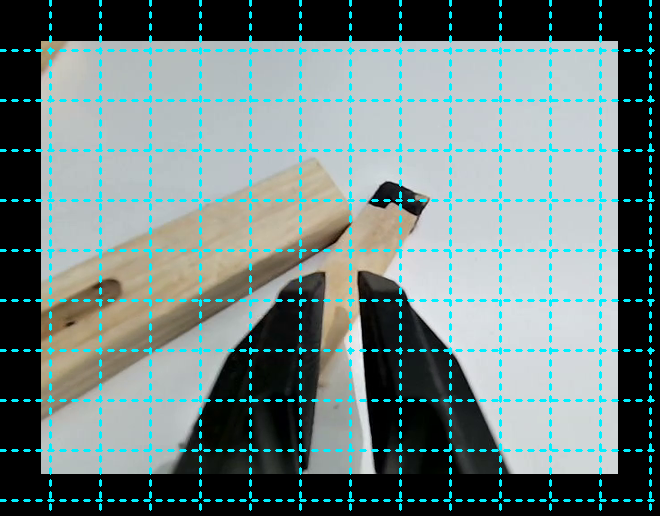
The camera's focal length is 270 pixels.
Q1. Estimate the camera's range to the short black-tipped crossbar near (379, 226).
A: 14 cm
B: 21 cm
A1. A

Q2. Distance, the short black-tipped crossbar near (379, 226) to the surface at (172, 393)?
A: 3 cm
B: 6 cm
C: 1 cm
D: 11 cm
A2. D

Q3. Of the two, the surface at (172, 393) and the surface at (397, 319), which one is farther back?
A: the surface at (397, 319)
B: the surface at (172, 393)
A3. B

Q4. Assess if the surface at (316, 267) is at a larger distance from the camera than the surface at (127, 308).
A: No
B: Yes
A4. B

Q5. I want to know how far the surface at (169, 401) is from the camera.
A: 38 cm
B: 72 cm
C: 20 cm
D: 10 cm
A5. D

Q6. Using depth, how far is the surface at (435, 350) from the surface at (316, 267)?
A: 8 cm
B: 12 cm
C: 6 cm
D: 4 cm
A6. A

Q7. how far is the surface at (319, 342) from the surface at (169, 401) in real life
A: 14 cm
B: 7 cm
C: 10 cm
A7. B

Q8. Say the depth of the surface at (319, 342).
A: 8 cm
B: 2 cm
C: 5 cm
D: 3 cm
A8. A

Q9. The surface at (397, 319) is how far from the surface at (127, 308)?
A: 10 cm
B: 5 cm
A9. A

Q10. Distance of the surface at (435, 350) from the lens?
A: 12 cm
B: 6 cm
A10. B

